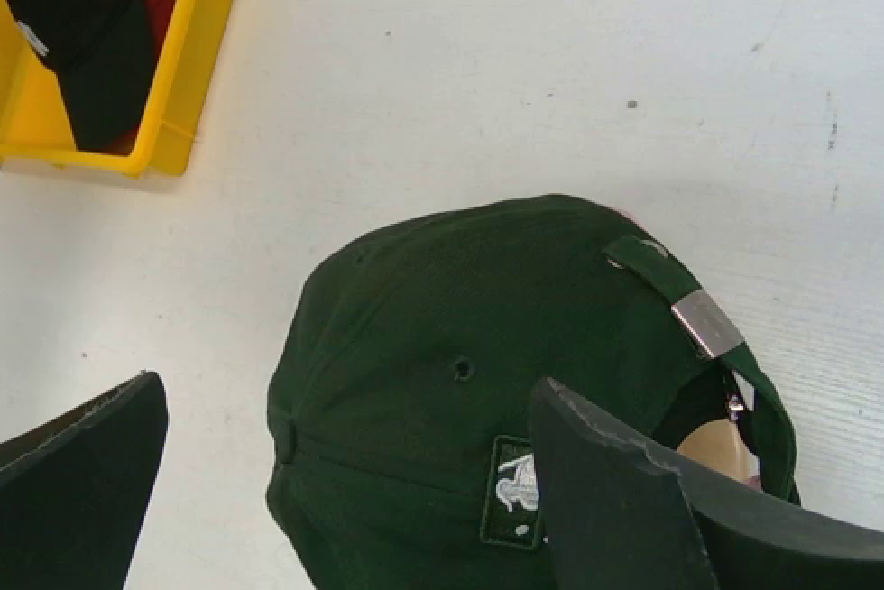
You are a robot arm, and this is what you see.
how far from the green hat located at (430, 325) are the gripper tips right now 6.9 cm
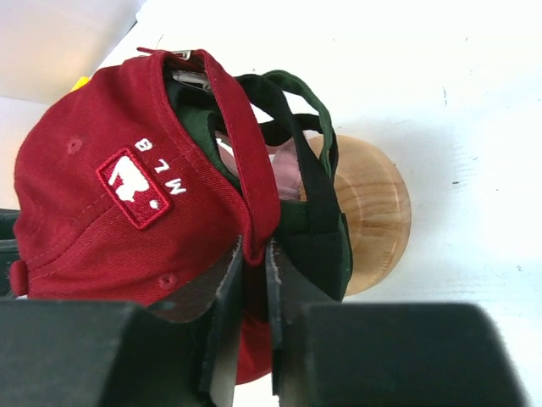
how far from the red hat located at (129, 214) are the gripper tips right now 5.6 cm
